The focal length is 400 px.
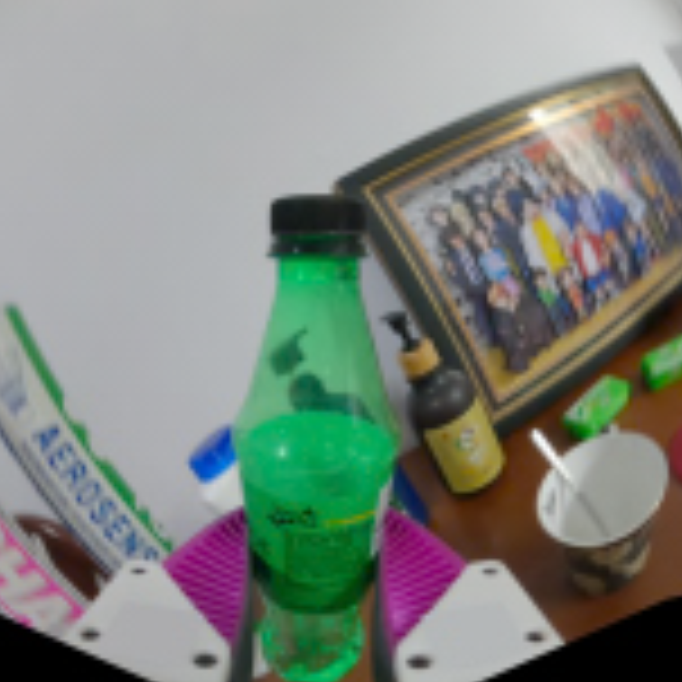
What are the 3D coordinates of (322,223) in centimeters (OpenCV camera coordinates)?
(-0.4, -2.8, 9.0)

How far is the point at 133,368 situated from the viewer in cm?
49.0

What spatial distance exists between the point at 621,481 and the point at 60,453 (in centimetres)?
39.9

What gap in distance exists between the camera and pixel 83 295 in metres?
0.47

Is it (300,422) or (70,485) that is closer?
(300,422)

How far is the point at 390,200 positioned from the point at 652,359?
357 mm

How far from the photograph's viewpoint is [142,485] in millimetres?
520

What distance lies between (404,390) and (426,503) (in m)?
0.15

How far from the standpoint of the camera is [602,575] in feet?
0.58

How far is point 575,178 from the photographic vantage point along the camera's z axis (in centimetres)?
41.8

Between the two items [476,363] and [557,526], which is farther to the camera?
[476,363]

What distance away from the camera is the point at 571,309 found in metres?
0.43

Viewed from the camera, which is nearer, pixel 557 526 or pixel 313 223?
pixel 313 223

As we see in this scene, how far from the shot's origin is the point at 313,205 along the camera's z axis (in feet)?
0.29

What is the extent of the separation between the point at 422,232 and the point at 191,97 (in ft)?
1.17

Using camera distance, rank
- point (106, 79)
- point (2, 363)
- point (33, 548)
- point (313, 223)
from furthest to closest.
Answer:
1. point (106, 79)
2. point (2, 363)
3. point (33, 548)
4. point (313, 223)

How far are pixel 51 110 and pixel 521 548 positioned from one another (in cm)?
82.8

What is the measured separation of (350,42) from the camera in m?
0.43

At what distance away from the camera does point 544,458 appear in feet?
1.21

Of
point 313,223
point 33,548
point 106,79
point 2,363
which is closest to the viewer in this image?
point 313,223

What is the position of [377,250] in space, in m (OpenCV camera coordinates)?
(0.039, -0.097, 0.417)

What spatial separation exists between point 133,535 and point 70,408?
10.6 centimetres

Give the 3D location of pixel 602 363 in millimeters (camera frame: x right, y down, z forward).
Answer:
(338, 25, 424)
